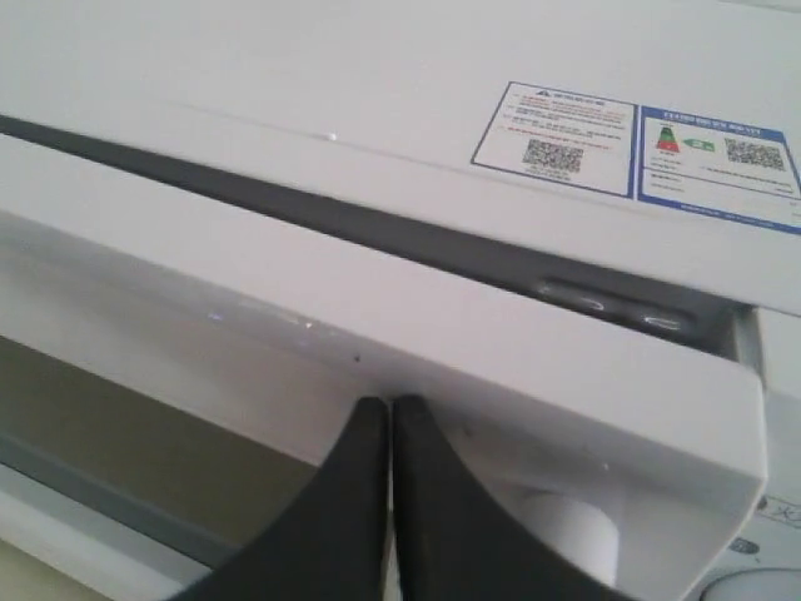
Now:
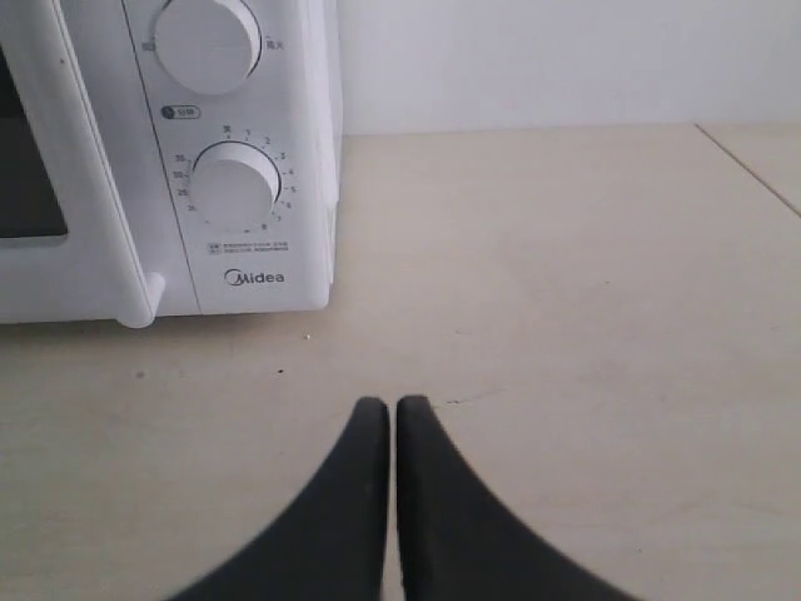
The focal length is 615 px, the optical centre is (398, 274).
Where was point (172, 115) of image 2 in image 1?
out of view
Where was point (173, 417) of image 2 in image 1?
out of view
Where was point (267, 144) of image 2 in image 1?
out of view
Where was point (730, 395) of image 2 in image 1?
out of view
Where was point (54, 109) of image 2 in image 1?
out of view
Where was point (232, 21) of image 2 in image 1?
out of view
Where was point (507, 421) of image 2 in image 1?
out of view
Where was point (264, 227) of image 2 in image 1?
out of view
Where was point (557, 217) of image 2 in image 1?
out of view
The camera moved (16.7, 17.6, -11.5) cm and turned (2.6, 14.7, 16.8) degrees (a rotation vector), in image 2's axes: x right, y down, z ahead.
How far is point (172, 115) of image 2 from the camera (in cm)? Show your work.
Same point in image 1: out of view, so can't triangulate
Depth by eye ≈ 30.9 cm
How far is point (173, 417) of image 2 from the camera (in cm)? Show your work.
Same point in image 1: out of view, so can't triangulate
Depth by eye ≈ 34.3 cm
